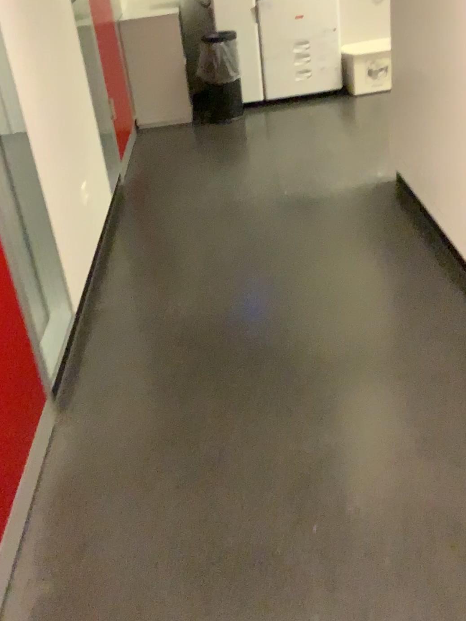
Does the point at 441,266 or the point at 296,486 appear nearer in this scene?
the point at 296,486

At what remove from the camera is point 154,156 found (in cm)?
457

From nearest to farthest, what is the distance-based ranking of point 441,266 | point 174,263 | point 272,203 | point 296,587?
point 296,587, point 441,266, point 174,263, point 272,203

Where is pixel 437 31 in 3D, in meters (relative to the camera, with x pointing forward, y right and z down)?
(2.60, 0.76, -1.03)

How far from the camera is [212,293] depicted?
2.91 metres

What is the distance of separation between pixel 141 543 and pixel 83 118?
2.19 metres

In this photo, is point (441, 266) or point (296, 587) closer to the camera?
point (296, 587)

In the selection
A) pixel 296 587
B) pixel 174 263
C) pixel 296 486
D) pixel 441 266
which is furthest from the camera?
pixel 174 263

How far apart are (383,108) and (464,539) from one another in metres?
3.72

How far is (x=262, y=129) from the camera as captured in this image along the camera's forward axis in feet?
16.0

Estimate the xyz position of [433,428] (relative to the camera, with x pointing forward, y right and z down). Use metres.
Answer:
(2.09, 0.57, 0.34)

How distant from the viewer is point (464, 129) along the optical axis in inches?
93.9

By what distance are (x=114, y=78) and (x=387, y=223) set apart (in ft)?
7.35

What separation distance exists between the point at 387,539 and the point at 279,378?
2.37 ft

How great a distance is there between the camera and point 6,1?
2255mm

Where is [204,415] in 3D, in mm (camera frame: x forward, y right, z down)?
(2249, -88, 326)

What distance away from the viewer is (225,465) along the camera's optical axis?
204 centimetres

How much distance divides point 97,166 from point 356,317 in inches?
65.6

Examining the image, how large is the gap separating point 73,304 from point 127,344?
266 mm

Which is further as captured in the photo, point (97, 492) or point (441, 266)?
point (441, 266)

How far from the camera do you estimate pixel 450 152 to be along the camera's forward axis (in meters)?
2.57

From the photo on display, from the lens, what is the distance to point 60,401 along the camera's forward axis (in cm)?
239

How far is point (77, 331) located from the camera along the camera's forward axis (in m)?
2.67
